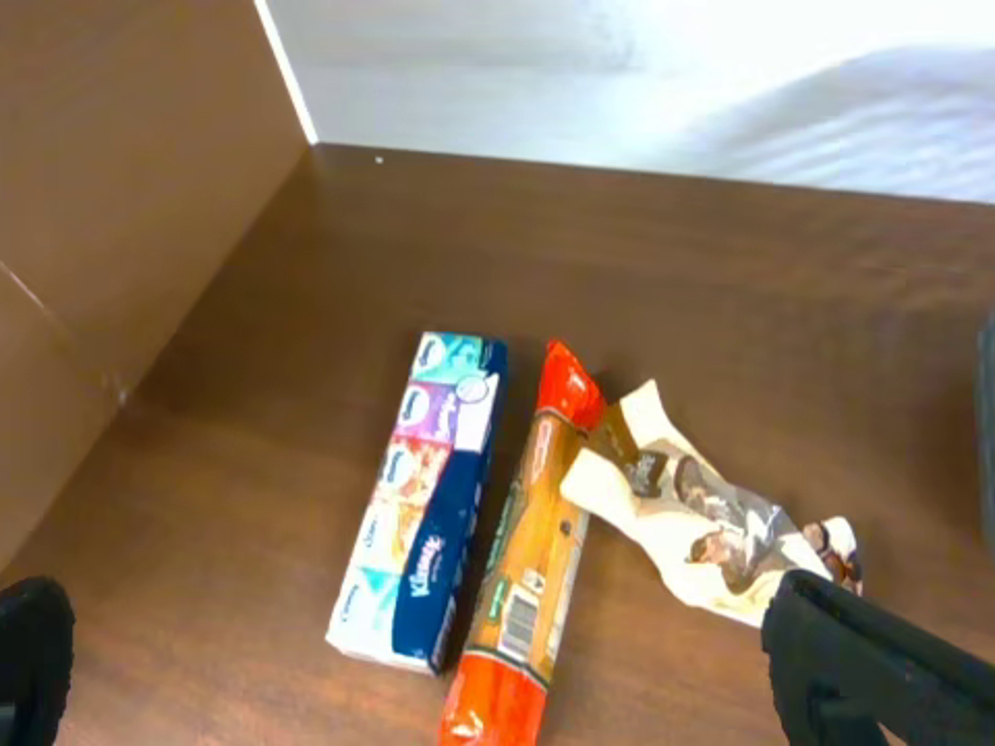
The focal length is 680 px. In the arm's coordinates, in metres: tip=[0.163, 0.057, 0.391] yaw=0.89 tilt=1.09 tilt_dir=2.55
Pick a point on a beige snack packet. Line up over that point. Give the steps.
Beige snack packet: at (720, 537)
Where the gripper would land: below the image
Gap right in the image: about 0.127 m
Gap up in the image: about 0.151 m
Image right, in the arm's axes = (cos(yaw), sin(yaw)) = (cos(0.89), sin(0.89)) = (0.629, 0.777)
Image up, in the arm's axes = (-sin(yaw), cos(yaw)) = (-0.777, 0.629)
Move = gap right * image right + gap up * image up = 0.127 * (0.629, 0.777) + 0.151 * (-0.777, 0.629) = (-0.037, 0.194) m
New position = tip + move = (0.163, 0.057) + (-0.037, 0.194) = (0.126, 0.251) m
Distance to move = sqrt((-0.037)^2 + 0.194^2) = 0.197 m
Already lined up (within 0.02 m)? 0.197 >= 0.02, so no
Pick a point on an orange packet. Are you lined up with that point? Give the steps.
Orange packet: at (498, 686)
Where the gripper would land: below the image
Gap right in the image: about -0.025 m
Gap up in the image: about 0.058 m
Image right, in the arm's axes = (cos(yaw), sin(yaw)) = (cos(0.89), sin(0.89)) = (0.629, 0.777)
Image up, in the arm's axes = (-sin(yaw), cos(yaw)) = (-0.777, 0.629)
Move = gap right * image right + gap up * image up = -0.025 * (0.629, 0.777) + 0.058 * (-0.777, 0.629) = (-0.061, 0.017) m
New position = tip + move = (0.163, 0.057) + (-0.061, 0.017) = (0.102, 0.074) m
Distance to move = sqrt((-0.061)^2 + 0.017^2) = 0.063 m
Lined up (within 0.02 m)? 0.063 >= 0.02, so no
